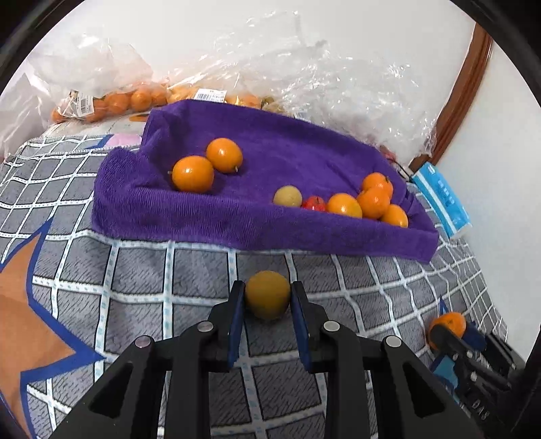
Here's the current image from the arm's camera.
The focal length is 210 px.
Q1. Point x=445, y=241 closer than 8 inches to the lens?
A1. No.

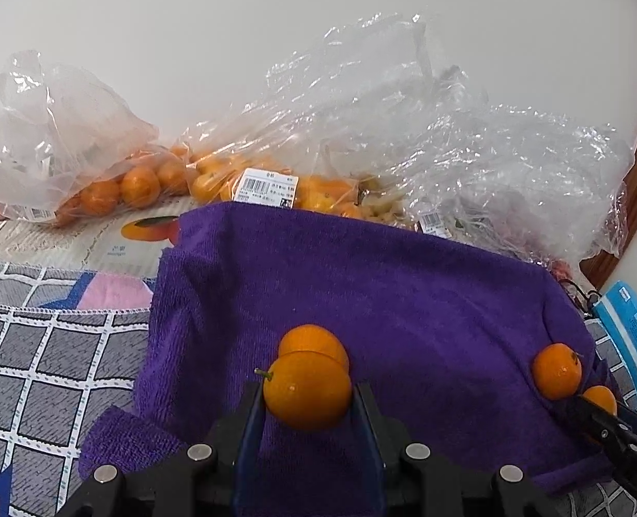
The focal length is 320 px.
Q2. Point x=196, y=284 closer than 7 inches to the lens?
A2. Yes.

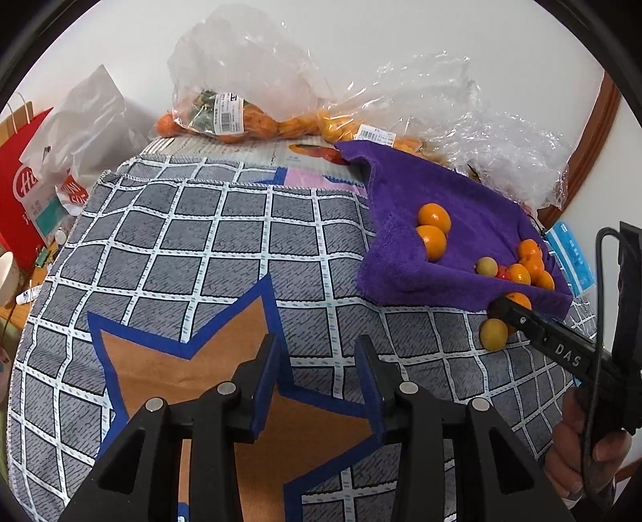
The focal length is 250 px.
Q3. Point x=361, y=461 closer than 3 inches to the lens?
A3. No.

